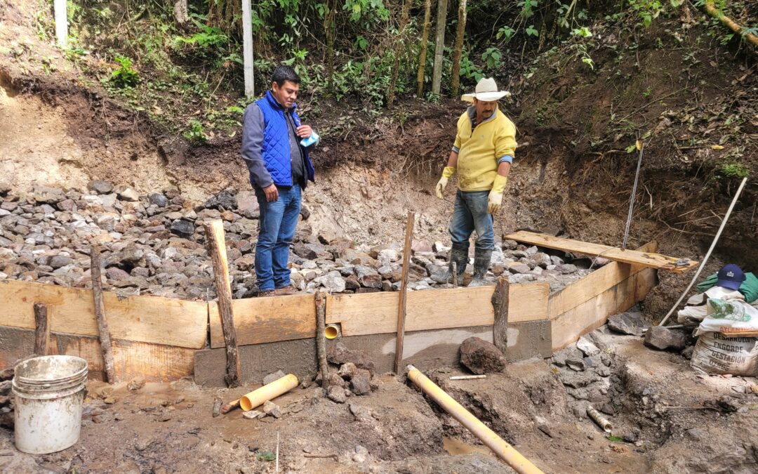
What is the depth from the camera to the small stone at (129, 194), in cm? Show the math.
Edges: (116, 192), (138, 194)
Actual size parallel to the image plane: about 28.6 cm
Size in pixels = sqrt((138 - 116)^2 + (194 - 192)^2) = 22 px
Focal length: about 500 px
Depth = focal length * actual size / size in pixels = 500 * 28.6 / 22 = 650.0 cm
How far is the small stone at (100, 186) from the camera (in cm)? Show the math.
Edges: (87, 185), (113, 188)
Actual size parallel to the image plane: about 33.5 cm
Size in pixels = sqrt((113 - 87)^2 + (188 - 185)^2) = 26 px
Depth = focal length * actual size / size in pixels = 500 * 33.5 / 26 = 644.2 cm
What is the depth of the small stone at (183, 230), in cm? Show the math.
Edges: (169, 228), (195, 228)
Actual size parallel to the image plane: about 28.9 cm
Size in pixels = 195 - 169 = 26 px
Depth = focal length * actual size / size in pixels = 500 * 28.9 / 26 = 555.8 cm
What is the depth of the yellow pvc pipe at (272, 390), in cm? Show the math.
Edges: (240, 406), (297, 377)
Actual size parallel to the image plane: about 41.8 cm
Size in pixels = sqrt((297 - 240)^2 + (406 - 377)^2) = 64 px
Depth = focal length * actual size / size in pixels = 500 * 41.8 / 64 = 326.6 cm
